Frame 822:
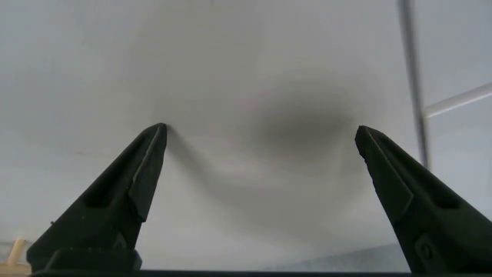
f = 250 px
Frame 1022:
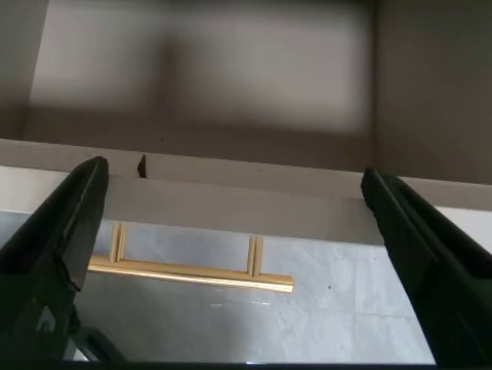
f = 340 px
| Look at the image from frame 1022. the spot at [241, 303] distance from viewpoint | 63.9cm |
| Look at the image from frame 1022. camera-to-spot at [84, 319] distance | 60.9cm |
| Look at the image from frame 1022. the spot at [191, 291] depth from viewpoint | 63.7cm |
